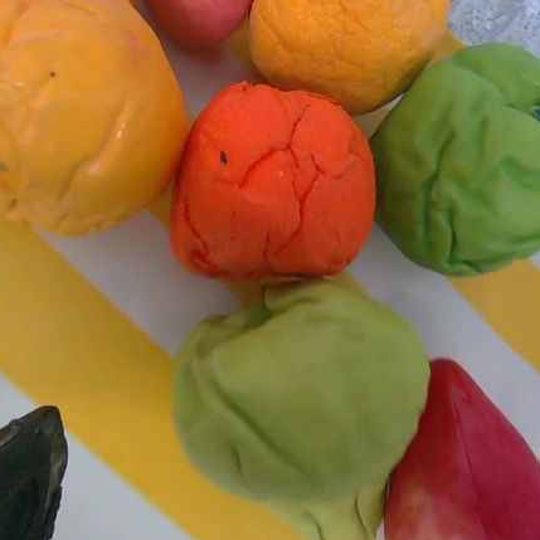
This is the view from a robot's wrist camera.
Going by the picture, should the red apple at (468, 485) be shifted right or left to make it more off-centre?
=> Right.
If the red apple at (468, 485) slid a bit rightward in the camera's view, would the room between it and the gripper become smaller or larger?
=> Larger.
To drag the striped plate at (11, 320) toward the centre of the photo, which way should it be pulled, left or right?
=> Right.
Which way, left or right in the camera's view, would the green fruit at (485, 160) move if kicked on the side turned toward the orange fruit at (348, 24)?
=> Right.
